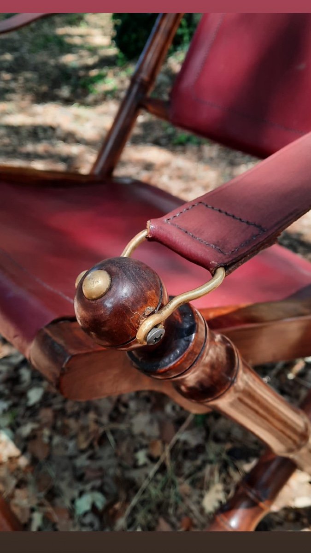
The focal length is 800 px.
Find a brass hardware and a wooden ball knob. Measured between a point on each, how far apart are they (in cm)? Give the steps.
Brass hardware: pixel (173, 301), depth ≈ 38.4 cm
Wooden ball knob: pixel (118, 300), depth ≈ 37.2 cm
Difference across the image ≈ 2.6 cm
Depth difference = 38.4 − 37.2 = 1.2 cm
Distance = √(difference across the image² + depth difference²) = √(2.6² + 1.2²) = 2.9 cm
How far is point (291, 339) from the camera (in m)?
0.562
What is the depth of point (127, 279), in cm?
37.5
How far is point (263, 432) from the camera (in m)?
0.474
